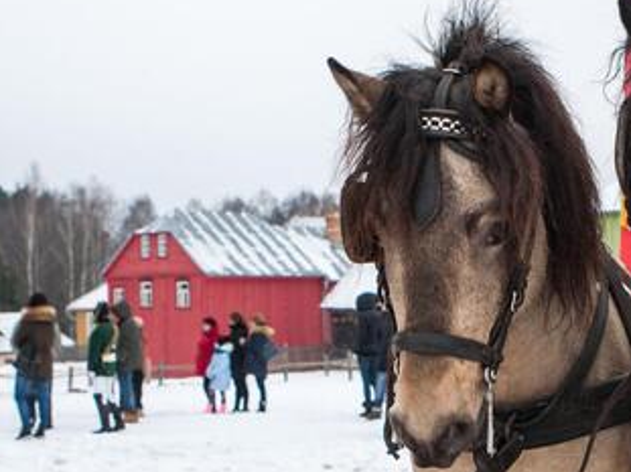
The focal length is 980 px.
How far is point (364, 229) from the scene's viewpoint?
8.38 feet

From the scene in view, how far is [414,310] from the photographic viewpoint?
2328 millimetres

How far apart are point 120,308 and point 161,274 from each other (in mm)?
29026

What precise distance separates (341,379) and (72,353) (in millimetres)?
30088

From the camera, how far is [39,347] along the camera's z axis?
13223 millimetres

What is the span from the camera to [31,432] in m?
13.8

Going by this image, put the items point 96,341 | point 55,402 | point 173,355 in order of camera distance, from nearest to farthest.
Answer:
1. point 96,341
2. point 55,402
3. point 173,355

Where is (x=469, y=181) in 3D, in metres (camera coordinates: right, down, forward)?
(0.39, -0.14, 2.47)

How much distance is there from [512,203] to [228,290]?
41.6 meters

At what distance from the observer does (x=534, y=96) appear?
285 centimetres

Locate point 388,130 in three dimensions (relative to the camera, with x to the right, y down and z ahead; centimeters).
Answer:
(19, -27, 253)

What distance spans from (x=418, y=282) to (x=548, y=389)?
2.50 ft

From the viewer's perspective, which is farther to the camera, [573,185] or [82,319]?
[82,319]

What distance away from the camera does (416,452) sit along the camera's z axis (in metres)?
2.20

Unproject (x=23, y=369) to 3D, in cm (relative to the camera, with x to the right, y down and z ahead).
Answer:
(-377, 176, 1324)

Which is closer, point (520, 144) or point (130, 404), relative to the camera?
point (520, 144)

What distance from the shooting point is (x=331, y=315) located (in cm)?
4467

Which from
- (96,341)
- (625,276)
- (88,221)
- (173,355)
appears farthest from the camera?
(88,221)

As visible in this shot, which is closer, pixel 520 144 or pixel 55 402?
pixel 520 144

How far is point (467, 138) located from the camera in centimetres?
255

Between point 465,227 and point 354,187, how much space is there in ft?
1.08

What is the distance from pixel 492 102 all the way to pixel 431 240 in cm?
50

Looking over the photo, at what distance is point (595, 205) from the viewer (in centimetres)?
289
